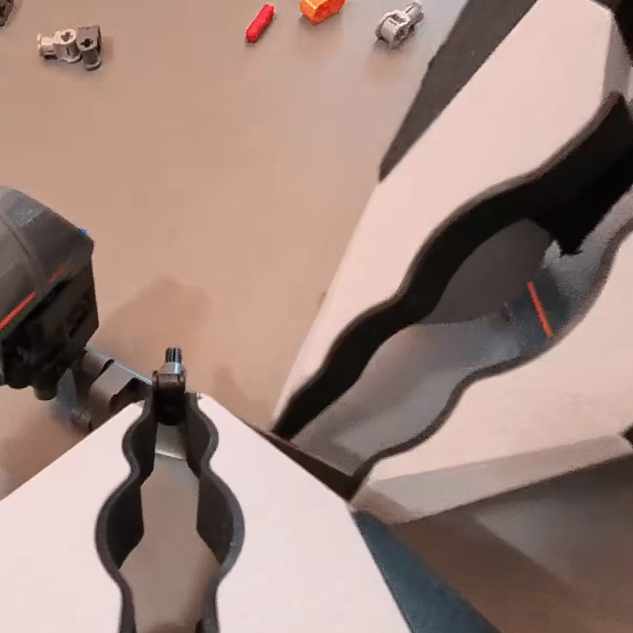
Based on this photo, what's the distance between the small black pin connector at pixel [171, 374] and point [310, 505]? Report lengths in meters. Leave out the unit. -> 0.060
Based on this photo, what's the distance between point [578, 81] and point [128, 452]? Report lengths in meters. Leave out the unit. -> 0.100
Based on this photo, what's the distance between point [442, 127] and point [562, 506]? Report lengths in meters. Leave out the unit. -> 0.104
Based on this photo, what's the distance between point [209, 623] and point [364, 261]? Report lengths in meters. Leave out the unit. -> 0.088
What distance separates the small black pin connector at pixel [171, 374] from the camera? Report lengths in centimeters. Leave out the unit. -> 14.0
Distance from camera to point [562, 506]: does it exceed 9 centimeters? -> yes
